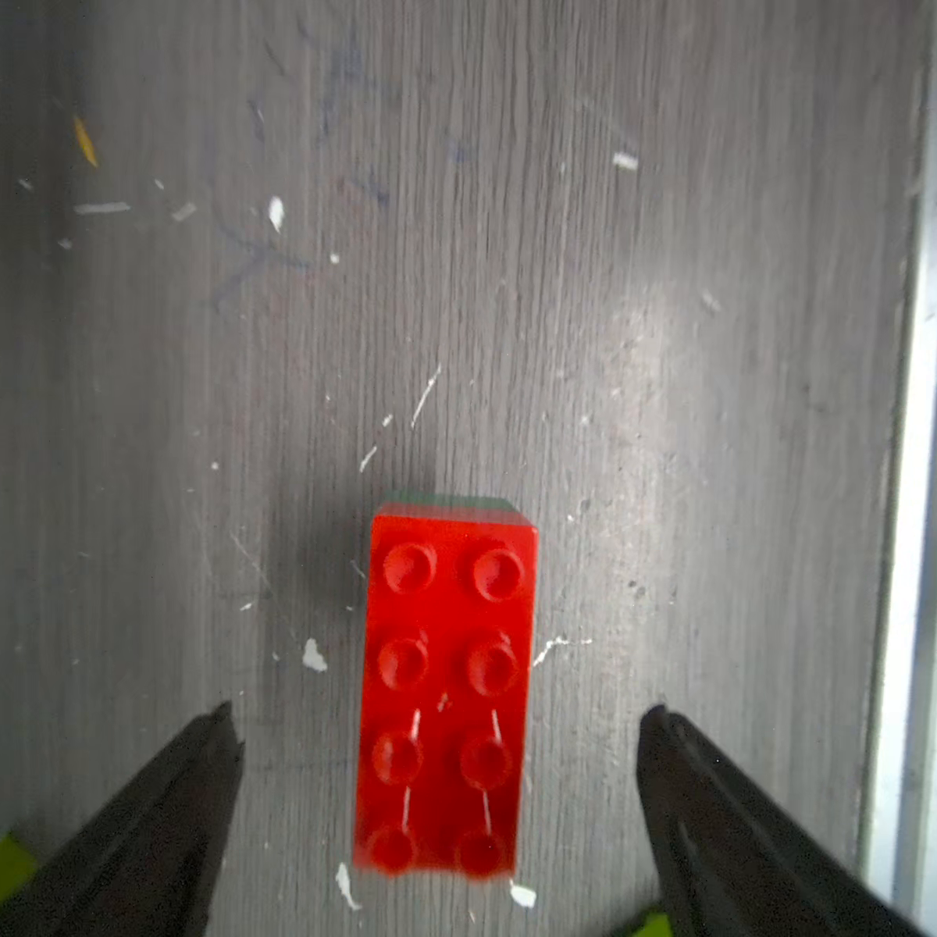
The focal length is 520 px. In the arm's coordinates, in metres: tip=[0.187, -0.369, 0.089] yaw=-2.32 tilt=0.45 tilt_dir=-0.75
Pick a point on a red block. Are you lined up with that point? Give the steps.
Red block: at (452, 551)
Where the gripper would land: (428, 746)
Offset right in the picture: about 0.005 m
Offset up in the picture: about 0.034 m
Picture right, in the arm's axes = (cos(yaw), sin(yaw)) = (cos(-2.32), sin(-2.32)) = (-0.681, -0.732)
Picture up, in the arm's axes = (-sin(yaw), cos(yaw)) = (0.732, -0.681)
Move = offset right * picture right + offset up * picture up = 0.005 * (-0.681, -0.732) + 0.034 * (0.732, -0.681) = (0.021, -0.027) m
New position = tip + move = (0.187, -0.369) + (0.021, -0.027) = (0.208, -0.396) m
Length of the move = sqrt(0.021^2 + (-0.027)^2) = 0.034 m
Lined up (within 0.02 m)? 0.034 >= 0.02, so no
